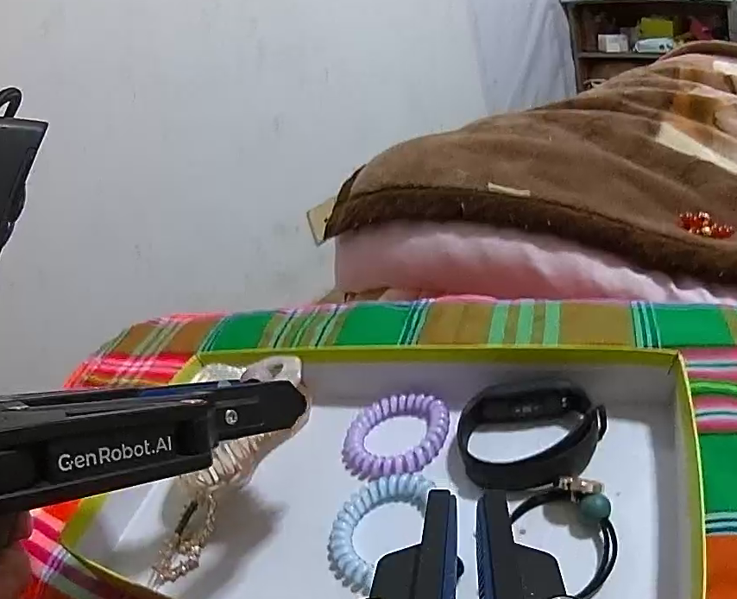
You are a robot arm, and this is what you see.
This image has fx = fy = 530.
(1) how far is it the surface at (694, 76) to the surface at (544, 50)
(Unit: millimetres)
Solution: 1210 millimetres
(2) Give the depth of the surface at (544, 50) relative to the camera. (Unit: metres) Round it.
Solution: 1.87 metres
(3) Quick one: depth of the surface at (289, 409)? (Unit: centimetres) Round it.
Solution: 20 centimetres
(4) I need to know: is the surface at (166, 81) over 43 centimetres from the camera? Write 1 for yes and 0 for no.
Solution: 1
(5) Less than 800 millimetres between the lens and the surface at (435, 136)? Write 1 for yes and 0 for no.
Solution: 1
